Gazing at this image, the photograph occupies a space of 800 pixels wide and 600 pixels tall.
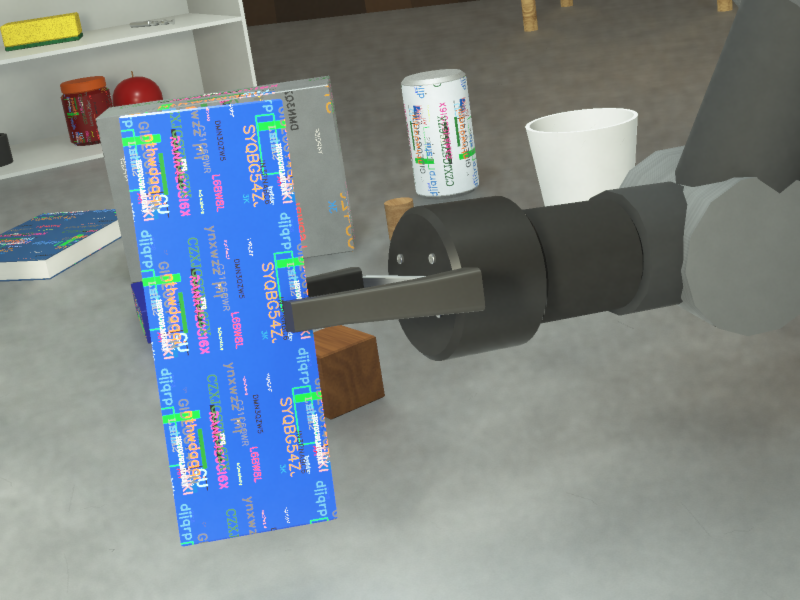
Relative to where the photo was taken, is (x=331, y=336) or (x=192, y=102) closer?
(x=331, y=336)

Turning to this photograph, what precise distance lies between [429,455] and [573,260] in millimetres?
155

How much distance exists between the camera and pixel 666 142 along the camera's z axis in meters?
1.349

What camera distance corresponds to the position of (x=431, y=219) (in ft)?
1.898

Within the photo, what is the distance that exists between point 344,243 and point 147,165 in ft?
1.976

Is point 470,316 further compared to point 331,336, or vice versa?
point 331,336

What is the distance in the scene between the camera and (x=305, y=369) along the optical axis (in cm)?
52.6

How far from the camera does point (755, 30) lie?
1.955ft

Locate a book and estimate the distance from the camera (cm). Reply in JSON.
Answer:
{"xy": [55, 243], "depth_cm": 121.4}

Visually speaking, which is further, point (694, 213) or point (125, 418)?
point (125, 418)

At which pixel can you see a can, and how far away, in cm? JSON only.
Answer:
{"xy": [440, 133], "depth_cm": 122.3}

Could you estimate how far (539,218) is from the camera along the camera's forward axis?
0.607m

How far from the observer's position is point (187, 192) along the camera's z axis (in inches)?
20.14

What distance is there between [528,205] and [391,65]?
1.153m

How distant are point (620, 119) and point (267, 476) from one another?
595 millimetres

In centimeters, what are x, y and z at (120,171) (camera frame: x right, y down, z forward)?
(-24.6, -11.3, 108.1)

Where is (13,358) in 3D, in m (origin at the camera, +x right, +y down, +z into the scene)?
(-0.301, 0.046, 0.956)

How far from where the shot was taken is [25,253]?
1.192m

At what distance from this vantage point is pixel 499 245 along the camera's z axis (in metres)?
0.575
